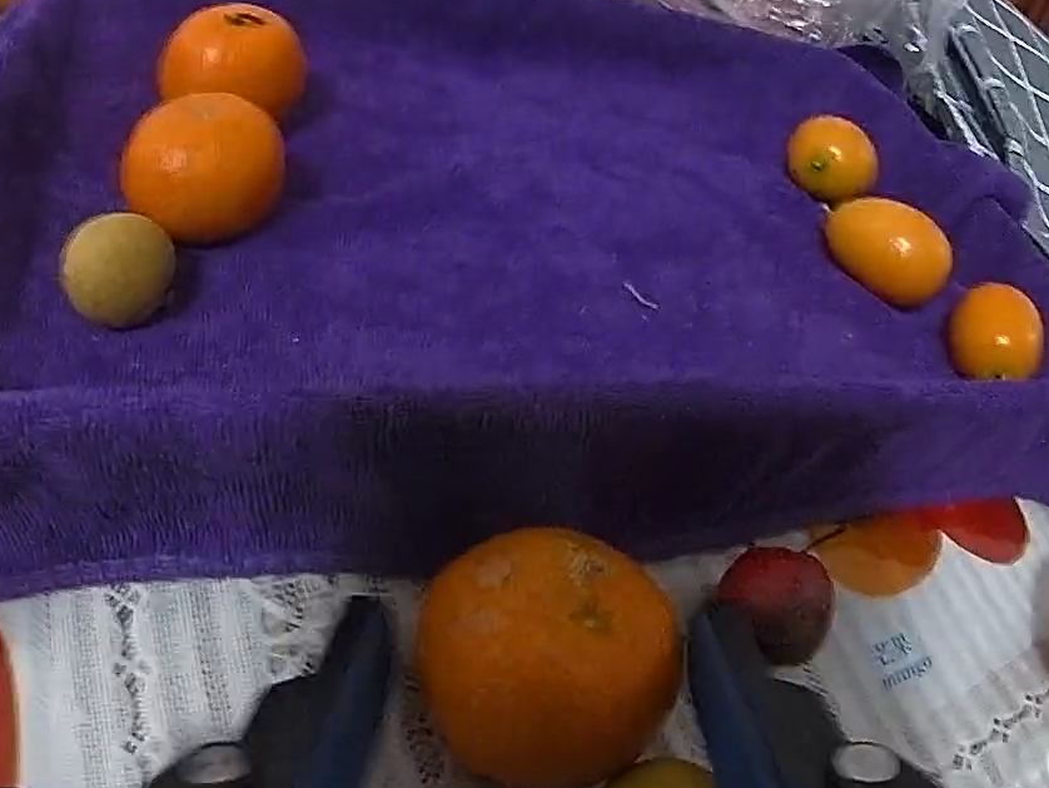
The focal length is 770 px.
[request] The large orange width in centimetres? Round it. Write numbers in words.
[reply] Four centimetres.
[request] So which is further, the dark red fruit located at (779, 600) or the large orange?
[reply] The dark red fruit.
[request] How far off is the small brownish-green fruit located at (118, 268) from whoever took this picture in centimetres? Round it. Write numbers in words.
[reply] Fourteen centimetres.
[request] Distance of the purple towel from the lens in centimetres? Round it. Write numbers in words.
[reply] Eighteen centimetres.
